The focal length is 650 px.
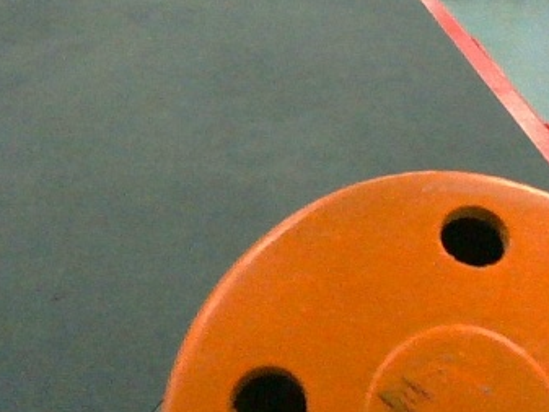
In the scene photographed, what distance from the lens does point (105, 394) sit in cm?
37.5

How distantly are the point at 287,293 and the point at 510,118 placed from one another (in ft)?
2.12

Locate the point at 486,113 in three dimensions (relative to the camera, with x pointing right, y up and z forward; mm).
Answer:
(224, 98, 677)

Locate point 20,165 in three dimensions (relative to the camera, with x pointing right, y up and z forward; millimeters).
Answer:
(-224, 36, 594)

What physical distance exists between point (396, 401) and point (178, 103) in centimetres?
66.3

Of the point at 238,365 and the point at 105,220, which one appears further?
the point at 105,220

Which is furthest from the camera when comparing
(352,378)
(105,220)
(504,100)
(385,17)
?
(385,17)

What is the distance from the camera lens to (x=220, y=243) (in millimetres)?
488

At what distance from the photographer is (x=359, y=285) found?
0.257 feet

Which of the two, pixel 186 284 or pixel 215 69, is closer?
pixel 186 284

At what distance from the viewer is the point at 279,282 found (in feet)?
0.26

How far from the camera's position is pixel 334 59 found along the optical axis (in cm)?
81.7

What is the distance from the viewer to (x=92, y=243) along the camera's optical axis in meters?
0.49

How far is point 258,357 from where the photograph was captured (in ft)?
0.25

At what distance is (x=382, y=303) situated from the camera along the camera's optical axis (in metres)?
0.08

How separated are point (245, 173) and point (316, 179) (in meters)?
0.06

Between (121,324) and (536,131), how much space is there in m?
0.45

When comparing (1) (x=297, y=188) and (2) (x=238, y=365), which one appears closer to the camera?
(2) (x=238, y=365)

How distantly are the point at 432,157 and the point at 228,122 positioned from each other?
0.21m

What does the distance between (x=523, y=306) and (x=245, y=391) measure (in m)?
0.03

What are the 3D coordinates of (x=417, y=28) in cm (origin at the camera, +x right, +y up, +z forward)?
(20.7, 25.6, 92.3)

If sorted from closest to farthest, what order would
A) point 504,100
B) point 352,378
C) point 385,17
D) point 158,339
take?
1. point 352,378
2. point 158,339
3. point 504,100
4. point 385,17

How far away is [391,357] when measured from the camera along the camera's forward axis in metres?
0.07
